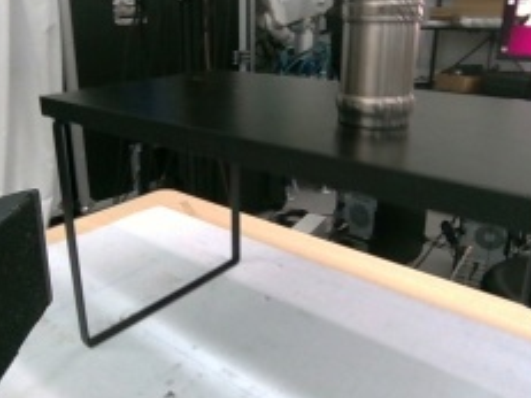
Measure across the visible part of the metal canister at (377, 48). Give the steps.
Actual size ≈ 3.7 cm
Edges: (343, 47), (416, 50)
Size in the image = √((416 - 343)² + (50 - 47)²) = 73 px
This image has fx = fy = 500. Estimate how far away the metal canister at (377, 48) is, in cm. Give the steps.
Depth = focal length · actual size / size in the image = 500 · 3.7 / 73 = 25.3 cm
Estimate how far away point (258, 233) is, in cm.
67.7
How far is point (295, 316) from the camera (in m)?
0.472
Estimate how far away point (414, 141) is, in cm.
24.2
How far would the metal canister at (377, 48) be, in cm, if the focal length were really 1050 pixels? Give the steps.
Depth = focal length · actual size / size in the image = 1050 · 3.7 / 73 = 53.2 cm
